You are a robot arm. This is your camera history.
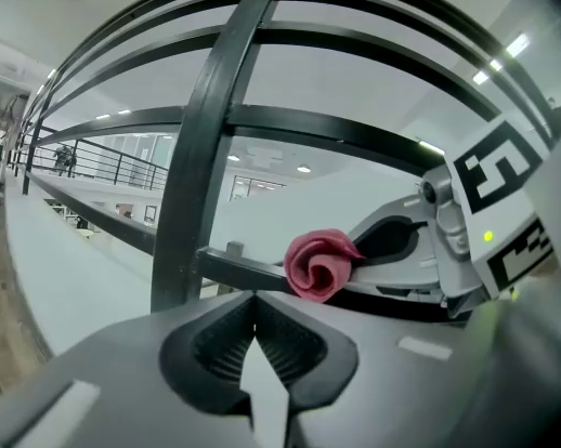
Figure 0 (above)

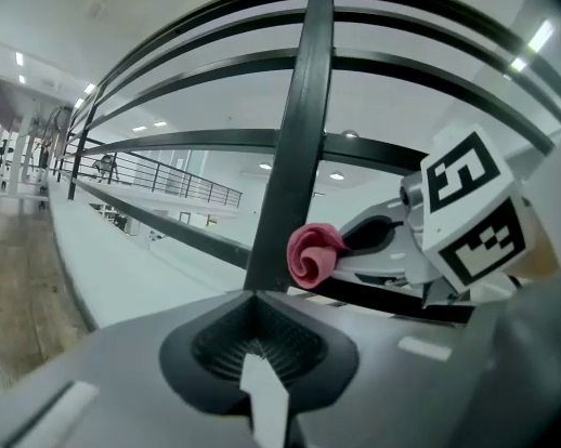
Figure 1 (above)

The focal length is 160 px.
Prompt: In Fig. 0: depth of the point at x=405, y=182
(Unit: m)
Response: 1.40

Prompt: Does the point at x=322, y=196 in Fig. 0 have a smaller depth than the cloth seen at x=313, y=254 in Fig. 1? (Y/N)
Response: N

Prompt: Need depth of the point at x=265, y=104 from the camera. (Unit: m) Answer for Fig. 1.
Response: 3.67

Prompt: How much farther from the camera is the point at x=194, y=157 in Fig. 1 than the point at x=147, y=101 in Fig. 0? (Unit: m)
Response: 2.56

